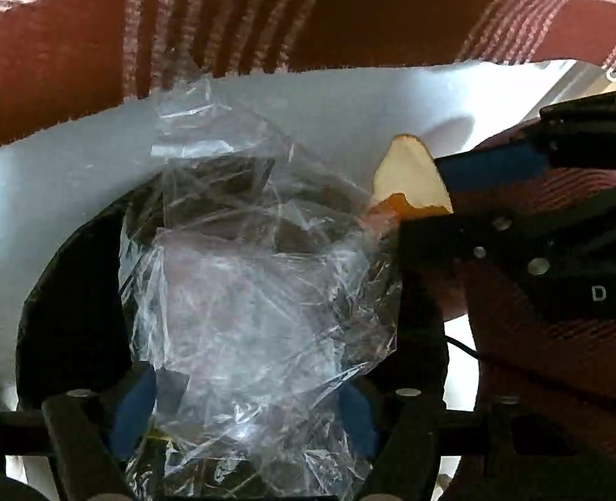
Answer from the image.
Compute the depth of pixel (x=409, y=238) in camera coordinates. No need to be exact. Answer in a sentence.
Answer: The z-distance from the camera to pixel (x=409, y=238) is 18 centimeters.
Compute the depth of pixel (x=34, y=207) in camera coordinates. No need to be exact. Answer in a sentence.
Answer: The z-distance from the camera to pixel (x=34, y=207) is 29 centimeters.
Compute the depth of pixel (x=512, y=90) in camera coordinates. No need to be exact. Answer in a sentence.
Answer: The z-distance from the camera to pixel (x=512, y=90) is 46 centimeters.
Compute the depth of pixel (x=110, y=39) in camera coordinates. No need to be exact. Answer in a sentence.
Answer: The z-distance from the camera to pixel (x=110, y=39) is 15 centimeters.
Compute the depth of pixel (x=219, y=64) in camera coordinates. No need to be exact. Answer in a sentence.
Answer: The z-distance from the camera to pixel (x=219, y=64) is 19 centimeters.
